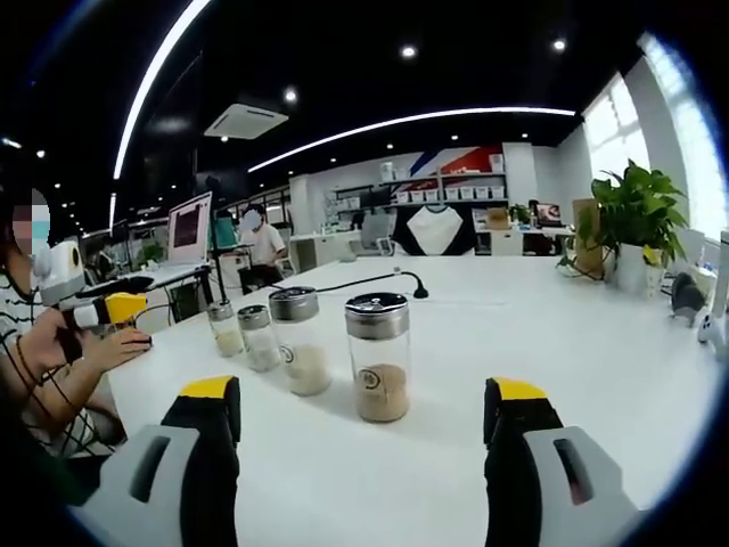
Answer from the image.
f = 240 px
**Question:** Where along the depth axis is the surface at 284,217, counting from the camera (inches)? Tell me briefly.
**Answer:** Measured from the camera, the surface at 284,217 is 236.8 inches away.

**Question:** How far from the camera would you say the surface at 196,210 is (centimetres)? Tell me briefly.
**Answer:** The surface at 196,210 lies at roughly 68.2 centimetres from the camera.

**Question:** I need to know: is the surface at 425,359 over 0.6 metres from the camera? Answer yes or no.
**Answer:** no

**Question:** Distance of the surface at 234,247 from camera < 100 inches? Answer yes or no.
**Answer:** yes

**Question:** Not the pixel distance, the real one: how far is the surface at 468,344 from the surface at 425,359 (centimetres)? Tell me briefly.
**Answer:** distance from the surface at 468,344 to the surface at 425,359 is roughly 7.4 centimetres

